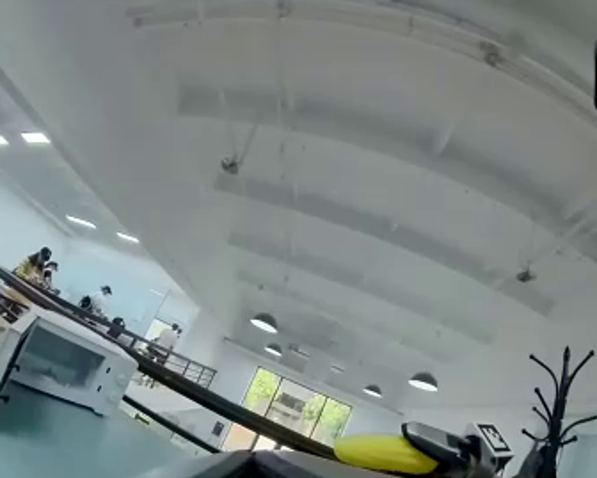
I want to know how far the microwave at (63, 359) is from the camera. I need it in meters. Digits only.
0.64

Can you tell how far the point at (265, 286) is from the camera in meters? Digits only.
6.06

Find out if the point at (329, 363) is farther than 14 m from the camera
no

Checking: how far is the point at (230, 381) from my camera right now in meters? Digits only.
5.43

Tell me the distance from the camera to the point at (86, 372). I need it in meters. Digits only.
0.69

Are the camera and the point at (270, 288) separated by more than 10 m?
no

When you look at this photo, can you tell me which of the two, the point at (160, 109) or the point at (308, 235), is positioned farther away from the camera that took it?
point at (308, 235)

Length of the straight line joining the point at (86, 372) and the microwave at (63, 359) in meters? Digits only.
0.10

